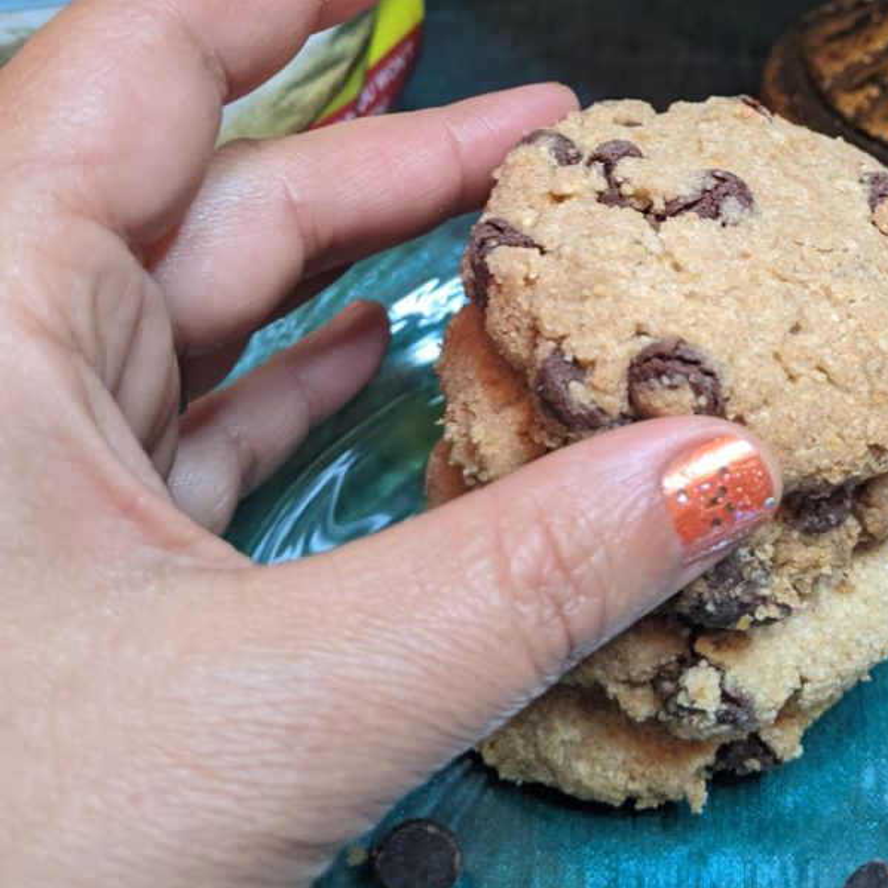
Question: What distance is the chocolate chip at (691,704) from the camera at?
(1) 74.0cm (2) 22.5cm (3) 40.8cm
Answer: 2

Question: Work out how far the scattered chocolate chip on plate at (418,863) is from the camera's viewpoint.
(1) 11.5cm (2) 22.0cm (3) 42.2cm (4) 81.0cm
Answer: 2

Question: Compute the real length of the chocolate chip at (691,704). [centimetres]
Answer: 1.1cm

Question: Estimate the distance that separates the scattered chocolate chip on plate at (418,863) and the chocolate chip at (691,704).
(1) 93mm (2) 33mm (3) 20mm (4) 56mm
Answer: 2

